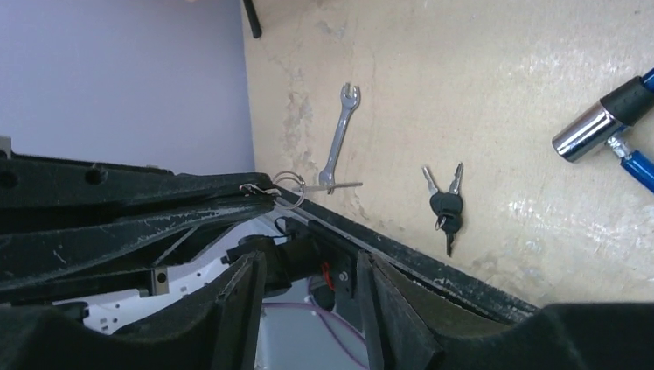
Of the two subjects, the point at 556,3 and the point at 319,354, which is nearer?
the point at 556,3

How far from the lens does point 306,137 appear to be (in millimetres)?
598

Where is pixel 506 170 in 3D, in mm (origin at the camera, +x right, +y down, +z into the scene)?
(151, -13, 322)

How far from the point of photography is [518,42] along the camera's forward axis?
0.962 feet

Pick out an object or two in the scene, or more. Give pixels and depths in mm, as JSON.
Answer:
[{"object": "flat steel wrench", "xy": [339, 136], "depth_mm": 516}]

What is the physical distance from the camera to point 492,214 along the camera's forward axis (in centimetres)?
34.3

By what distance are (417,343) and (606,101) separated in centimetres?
23.5

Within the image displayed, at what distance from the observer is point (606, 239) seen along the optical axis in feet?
0.88

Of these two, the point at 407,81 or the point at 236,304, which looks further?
the point at 407,81

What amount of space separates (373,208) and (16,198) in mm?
385

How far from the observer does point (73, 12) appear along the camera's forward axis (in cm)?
60.0

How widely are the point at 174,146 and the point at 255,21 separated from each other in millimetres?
281

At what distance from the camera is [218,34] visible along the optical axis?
72.6 cm

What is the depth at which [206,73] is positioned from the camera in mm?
730

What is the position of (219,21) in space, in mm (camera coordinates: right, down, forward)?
(-209, -316, 722)

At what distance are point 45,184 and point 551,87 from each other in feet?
1.05

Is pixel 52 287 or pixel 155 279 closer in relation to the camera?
pixel 52 287

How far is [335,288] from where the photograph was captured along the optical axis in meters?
0.59
